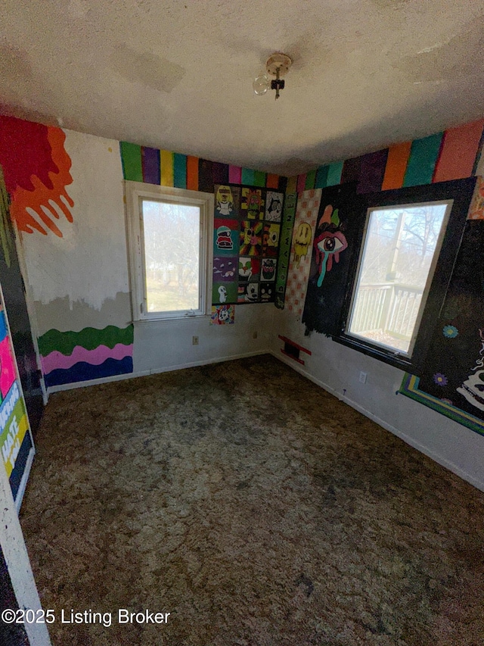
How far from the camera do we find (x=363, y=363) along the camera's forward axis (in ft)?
8.48

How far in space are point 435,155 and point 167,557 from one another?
3054 millimetres

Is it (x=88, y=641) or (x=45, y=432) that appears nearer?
(x=88, y=641)

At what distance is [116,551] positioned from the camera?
1369 millimetres

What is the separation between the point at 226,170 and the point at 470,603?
3.68m

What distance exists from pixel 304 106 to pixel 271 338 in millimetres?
2733

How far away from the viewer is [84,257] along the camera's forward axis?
8.25 feet

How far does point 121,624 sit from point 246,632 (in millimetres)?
524

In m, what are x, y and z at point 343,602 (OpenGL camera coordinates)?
(0.47, -1.28, -1.22)

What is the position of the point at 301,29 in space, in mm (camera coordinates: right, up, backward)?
(234, 1156, -1050)

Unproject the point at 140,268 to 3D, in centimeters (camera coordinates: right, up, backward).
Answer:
(-106, 57, -278)

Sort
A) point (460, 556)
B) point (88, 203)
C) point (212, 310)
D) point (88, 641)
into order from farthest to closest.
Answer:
point (212, 310), point (88, 203), point (460, 556), point (88, 641)

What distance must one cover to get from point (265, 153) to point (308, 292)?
150 centimetres

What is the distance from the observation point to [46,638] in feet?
2.91

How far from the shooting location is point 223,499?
168 centimetres

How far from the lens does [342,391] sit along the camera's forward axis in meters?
2.84

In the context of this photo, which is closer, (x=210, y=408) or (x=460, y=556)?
(x=460, y=556)

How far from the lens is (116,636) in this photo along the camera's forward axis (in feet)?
3.55

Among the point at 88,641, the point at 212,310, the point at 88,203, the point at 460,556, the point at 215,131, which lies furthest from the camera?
the point at 212,310

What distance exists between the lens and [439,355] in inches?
79.5

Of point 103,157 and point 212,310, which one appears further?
point 212,310

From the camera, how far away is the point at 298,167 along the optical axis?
114 inches

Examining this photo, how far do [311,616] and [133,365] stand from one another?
255cm
